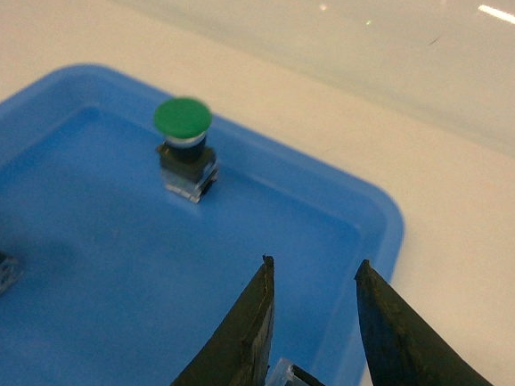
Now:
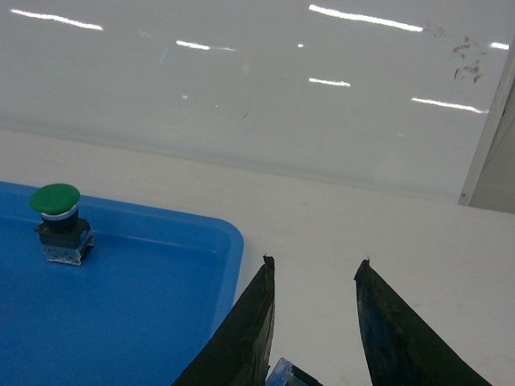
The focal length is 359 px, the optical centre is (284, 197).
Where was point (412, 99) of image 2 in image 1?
out of view
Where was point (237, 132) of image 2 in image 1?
[412, 63]
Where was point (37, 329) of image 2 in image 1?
[142, 271]
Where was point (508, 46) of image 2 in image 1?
out of view
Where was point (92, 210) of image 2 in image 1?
[221, 136]
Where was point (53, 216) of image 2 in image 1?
[178, 141]
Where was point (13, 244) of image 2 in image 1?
[134, 157]
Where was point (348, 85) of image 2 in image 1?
out of view
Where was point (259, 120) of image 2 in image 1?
[449, 52]
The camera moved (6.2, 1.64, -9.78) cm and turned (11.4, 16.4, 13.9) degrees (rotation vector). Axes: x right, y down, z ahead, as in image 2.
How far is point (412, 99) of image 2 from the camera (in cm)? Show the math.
In image 1: out of view, so can't triangulate
Depth by eye ≈ 52.1 cm
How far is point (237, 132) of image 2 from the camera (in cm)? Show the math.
In image 1: (412, 63)
Lens distortion: small
Corrected for the turn = (412, 63) rotated by (-11.4, -16.4, -13.9) degrees = (277, 132)
Shift in x = 277 − 237 = 40 px
Pixels from centre = 277 − 284 = -7 px
Depth = (focal length × move right − pixels from centre × move ahead) ÷ shift = (359 × 6.2 − (-7) × (-9.78)) ÷ 40 = (2225.8 − 68.46) ÷ 40 = 2157.34 ÷ 40 = 53.9 cm
